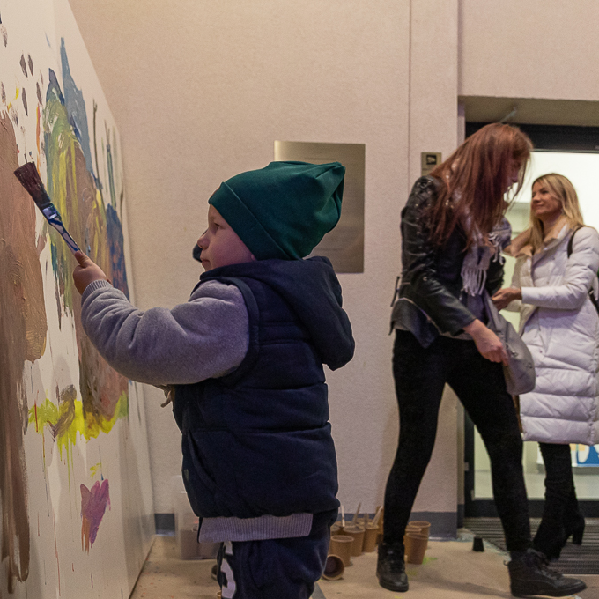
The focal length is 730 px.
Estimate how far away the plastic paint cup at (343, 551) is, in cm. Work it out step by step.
Endpoints: (344, 534), (344, 566)
Physical span ~ 11.9 cm
Span in the image = 566 - 534 = 32 px
Depth = focal length * physical span / span in the image = 730 * 11.9 / 32 = 271.5 cm
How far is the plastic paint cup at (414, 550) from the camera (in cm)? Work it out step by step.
Endpoints: (416, 532), (416, 564)
Physical span ~ 12.1 cm
Span in the image = 564 - 532 = 32 px
Depth = focal length * physical span / span in the image = 730 * 12.1 / 32 = 276.0 cm
